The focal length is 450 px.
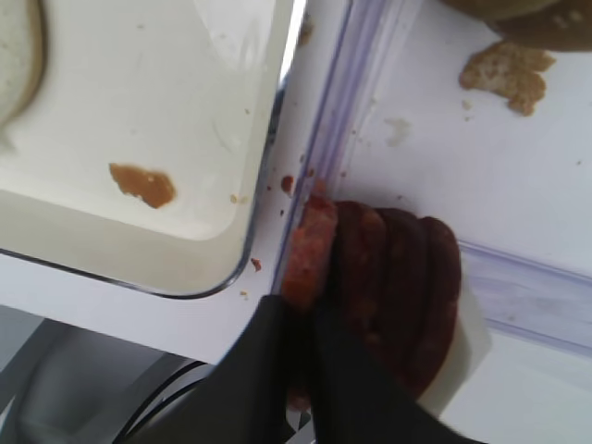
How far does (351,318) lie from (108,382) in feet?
1.247

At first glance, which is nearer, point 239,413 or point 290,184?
point 239,413

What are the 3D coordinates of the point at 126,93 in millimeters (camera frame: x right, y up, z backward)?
(-60, 40, -157)

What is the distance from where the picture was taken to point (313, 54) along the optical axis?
14.5 centimetres

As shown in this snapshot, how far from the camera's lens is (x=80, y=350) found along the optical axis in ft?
1.393

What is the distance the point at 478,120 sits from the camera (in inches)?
5.83

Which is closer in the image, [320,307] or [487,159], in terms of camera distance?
[320,307]

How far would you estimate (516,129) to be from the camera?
148 mm

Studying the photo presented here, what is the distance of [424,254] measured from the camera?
127 millimetres

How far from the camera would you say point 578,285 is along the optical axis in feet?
0.565

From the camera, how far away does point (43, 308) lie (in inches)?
8.59

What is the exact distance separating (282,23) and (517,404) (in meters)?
0.192

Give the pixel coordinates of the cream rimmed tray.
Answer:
(140, 121)

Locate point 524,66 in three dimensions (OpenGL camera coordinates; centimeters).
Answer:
(6.8, 4.3, -13.8)

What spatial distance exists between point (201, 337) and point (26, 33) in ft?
0.373

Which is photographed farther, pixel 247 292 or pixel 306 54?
pixel 247 292

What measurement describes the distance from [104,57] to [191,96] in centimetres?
3.1

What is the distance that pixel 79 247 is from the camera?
174 millimetres
